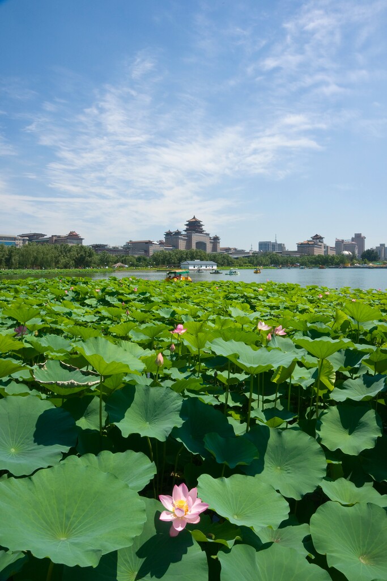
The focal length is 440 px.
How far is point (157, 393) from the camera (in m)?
2.598
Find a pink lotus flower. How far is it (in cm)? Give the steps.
Pixel: (182, 508)
Edge pixels: (169, 534), (193, 488)
Size in the image = √((193 − 169)² + (534 − 488)²) = 52 px
Physical size ≈ 20.8 cm
Distance from the camera = focal length × physical size ÷ size in the image = 440 × 20.8 ÷ 52 = 176.0 cm
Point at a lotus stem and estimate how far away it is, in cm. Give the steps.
Pixel: (152, 460)
Edge pixels: (148, 436), (156, 499)
Size in the image = √((156 − 148)² + (499 − 436)²) = 64 px
Physical size ≈ 34.8 cm
Distance from the camera = focal length × physical size ÷ size in the image = 440 × 34.8 ÷ 64 = 239.2 cm
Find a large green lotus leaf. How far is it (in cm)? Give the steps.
Pixel: (121, 466)
Edge pixels: (68, 457), (154, 473)
Size in the image = √((154 − 68)² + (473 − 457)²) = 87 px
Physical size ≈ 42.1 cm
Distance from the camera = focal length × physical size ÷ size in the image = 440 × 42.1 ÷ 87 = 212.9 cm
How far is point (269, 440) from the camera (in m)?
2.516
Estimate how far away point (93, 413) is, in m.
2.701
